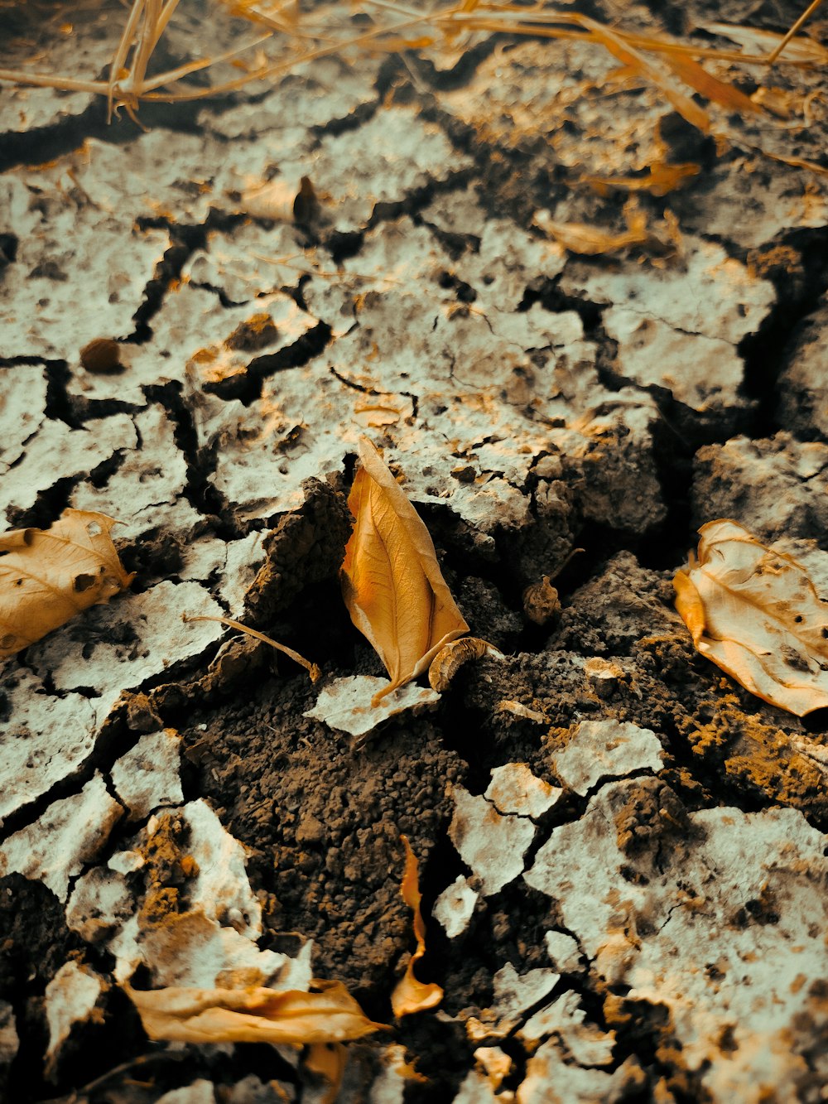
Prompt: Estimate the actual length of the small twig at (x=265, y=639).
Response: 3.9 cm

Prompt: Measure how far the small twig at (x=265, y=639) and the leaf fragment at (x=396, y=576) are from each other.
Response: 3.8 cm

